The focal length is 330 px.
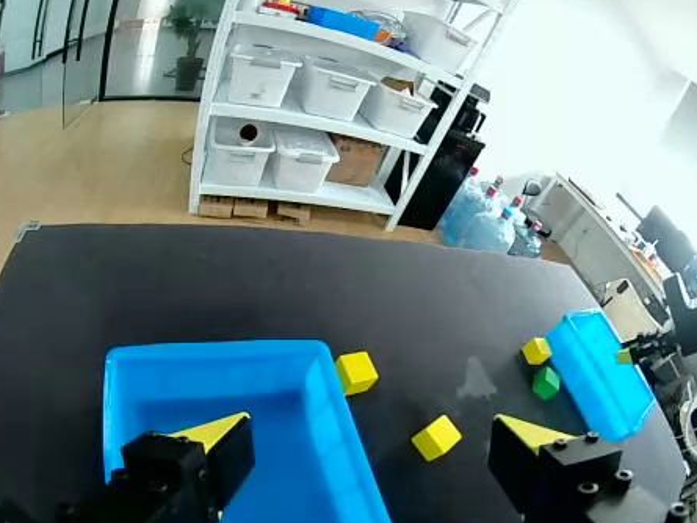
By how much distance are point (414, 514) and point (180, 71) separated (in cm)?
324.2

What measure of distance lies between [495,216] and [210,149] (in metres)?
1.526

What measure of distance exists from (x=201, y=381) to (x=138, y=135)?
2369 millimetres

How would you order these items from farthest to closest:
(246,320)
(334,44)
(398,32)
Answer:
(334,44) → (398,32) → (246,320)

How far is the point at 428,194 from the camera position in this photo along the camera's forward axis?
1.874 m

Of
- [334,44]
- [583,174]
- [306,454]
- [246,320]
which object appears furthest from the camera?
[583,174]

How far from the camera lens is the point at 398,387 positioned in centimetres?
32.2

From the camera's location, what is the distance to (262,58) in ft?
3.593

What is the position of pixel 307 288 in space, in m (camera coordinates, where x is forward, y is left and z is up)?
(0.381, 0.047, -0.031)

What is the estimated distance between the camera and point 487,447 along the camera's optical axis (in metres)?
0.296

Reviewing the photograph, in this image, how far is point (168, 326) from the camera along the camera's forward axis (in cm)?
28.1

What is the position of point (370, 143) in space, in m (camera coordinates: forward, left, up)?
(1.659, -0.107, 0.626)

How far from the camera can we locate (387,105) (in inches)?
55.31

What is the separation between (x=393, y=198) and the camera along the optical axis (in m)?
1.869

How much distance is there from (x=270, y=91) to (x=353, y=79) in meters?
0.349

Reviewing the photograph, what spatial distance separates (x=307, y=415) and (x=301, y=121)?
129.8cm

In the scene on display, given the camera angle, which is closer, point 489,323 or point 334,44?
point 489,323

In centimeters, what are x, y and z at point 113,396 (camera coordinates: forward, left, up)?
(16.4, 15.9, -8.3)

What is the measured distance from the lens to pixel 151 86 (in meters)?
2.283

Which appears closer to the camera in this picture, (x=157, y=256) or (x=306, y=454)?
(x=306, y=454)

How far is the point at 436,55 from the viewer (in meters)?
1.254

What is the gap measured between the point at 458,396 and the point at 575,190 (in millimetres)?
2697

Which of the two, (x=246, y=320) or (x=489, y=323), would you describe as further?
(x=489, y=323)
